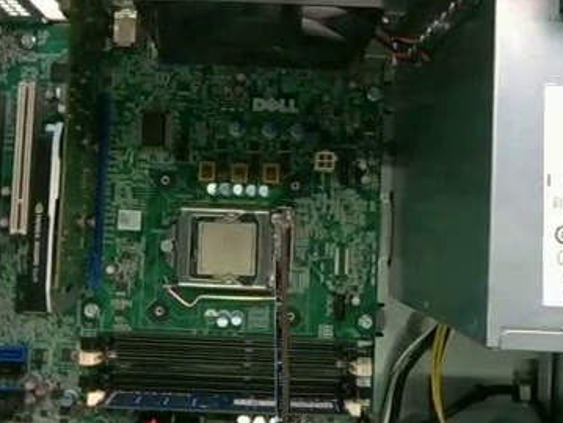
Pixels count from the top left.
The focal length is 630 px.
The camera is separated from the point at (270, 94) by 360 mm.
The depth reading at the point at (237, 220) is 352 mm.
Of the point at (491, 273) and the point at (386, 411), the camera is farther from the point at (386, 411).
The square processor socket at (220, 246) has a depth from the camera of 351 mm.
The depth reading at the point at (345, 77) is 363 mm.
